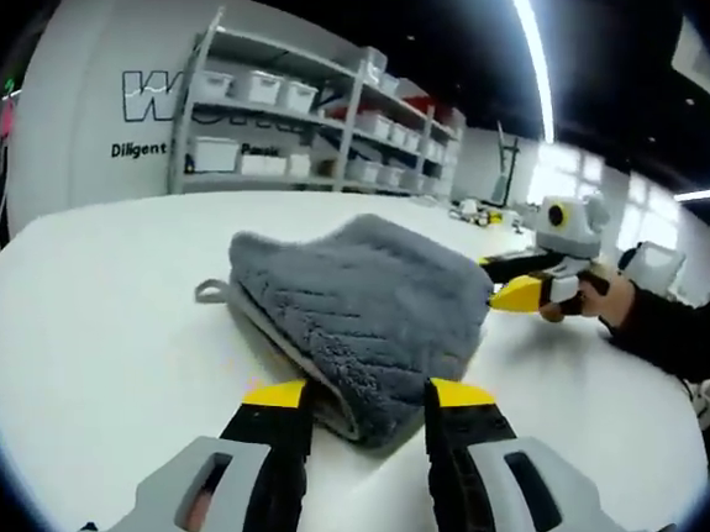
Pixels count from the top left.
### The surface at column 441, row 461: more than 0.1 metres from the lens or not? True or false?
false

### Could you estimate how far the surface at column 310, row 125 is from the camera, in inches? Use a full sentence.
From where the picture was taken, the surface at column 310, row 125 is about 101.9 inches away.

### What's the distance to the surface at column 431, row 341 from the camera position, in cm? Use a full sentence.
Along the camera's viewing axis, the surface at column 431, row 341 is 14.7 centimetres out.

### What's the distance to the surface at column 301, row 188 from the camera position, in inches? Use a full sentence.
In camera coordinates, the surface at column 301, row 188 has a depth of 113.9 inches.

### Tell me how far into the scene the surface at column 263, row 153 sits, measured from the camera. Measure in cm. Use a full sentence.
The surface at column 263, row 153 lies at roughly 247.3 centimetres from the camera.

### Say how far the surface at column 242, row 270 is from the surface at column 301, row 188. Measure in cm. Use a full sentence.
A string stretched from the surface at column 242, row 270 to the surface at column 301, row 188 would measure 292.5 centimetres.

